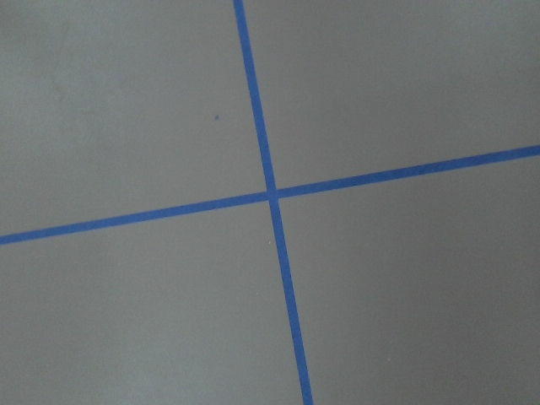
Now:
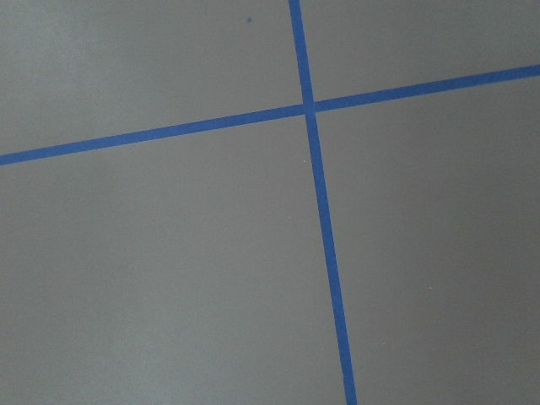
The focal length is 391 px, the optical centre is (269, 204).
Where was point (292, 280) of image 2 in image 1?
[260, 348]
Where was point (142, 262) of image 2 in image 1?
[128, 331]
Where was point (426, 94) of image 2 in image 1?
[374, 182]
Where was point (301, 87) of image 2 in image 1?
[265, 176]
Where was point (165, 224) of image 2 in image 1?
[148, 297]
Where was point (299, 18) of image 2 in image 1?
[262, 117]
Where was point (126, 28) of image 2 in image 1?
[112, 126]
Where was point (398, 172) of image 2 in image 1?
[352, 251]
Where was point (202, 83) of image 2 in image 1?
[178, 173]
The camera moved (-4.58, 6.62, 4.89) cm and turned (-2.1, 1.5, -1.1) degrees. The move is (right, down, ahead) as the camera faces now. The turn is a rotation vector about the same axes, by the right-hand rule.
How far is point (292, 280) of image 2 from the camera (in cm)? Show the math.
Same point in image 1: (260, 348)
Lens distortion: small
Corrected for the turn = (260, 348) rotated by (2.1, -1.5, 1.1) degrees = (247, 332)
Shift in y = 332 - 280 = 52 px
Pixels from centre = 332 - 204 = 128 px
Depth = (focal length * move down - pixels from centre * move ahead) / shift = (391 * 6.62 - 128 * 4.89) / 52 = (2588.42 - 625.92) / 52 = 1962.5 / 52 = 37.7 cm
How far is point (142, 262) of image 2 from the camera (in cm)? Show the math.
Same point in image 1: (128, 331)
Lens distortion: small
Corrected for the turn = (128, 331) rotated by (2.1, -1.5, 1.1) degrees = (116, 314)
Shift in y = 314 - 262 = 52 px
Pixels from centre = 314 - 204 = 110 px
Depth = (focal length * move down - pixels from centre * move ahead) / shift = (391 * 6.62 - 110 * 4.89) / 52 = (2588.42 - 537.9) / 52 = 2050.52 / 52 = 39.4 cm
